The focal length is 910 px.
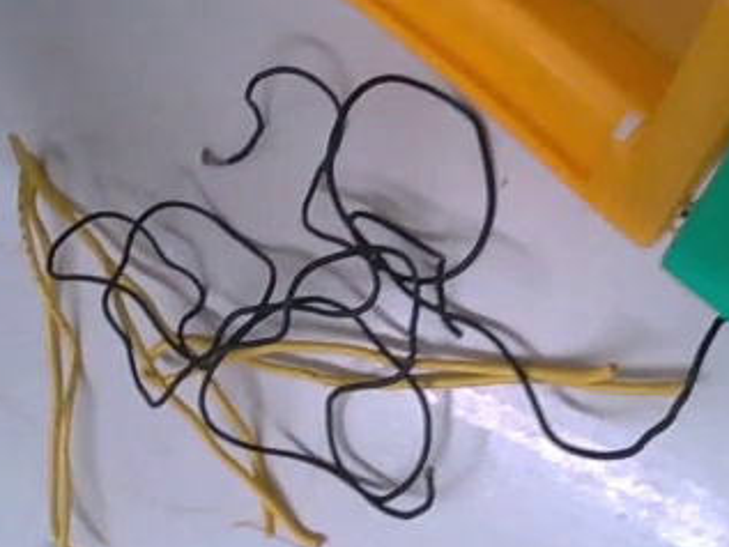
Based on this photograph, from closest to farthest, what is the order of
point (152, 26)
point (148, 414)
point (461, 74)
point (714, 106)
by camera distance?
1. point (714, 106)
2. point (461, 74)
3. point (152, 26)
4. point (148, 414)

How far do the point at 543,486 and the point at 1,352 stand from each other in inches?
7.07

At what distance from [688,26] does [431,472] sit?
0.118 meters

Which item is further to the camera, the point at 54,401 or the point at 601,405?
the point at 54,401

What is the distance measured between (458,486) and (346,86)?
9.9cm

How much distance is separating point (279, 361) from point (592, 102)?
0.404 ft

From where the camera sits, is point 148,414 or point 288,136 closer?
point 288,136

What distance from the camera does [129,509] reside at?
274 millimetres

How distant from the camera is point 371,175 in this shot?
216 mm

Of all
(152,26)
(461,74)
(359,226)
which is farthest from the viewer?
(152,26)

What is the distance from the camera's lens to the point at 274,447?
0.243 metres

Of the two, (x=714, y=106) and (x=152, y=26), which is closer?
(x=714, y=106)

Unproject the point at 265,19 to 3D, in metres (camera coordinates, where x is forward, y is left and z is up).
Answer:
(0.225, 0.024, 0.062)

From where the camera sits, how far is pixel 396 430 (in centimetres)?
22.3

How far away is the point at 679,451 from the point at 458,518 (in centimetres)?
5.7

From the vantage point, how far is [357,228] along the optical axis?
220 mm

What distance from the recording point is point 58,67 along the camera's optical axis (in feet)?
0.860

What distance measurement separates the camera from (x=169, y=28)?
240 millimetres

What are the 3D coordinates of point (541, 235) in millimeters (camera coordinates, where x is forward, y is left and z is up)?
(197, -39, 8)

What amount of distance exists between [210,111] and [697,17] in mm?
125

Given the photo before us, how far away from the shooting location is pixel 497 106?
16.0 centimetres

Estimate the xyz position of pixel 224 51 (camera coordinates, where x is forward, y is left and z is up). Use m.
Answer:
(0.232, 0.035, 0.056)

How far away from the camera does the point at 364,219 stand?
8.63 inches
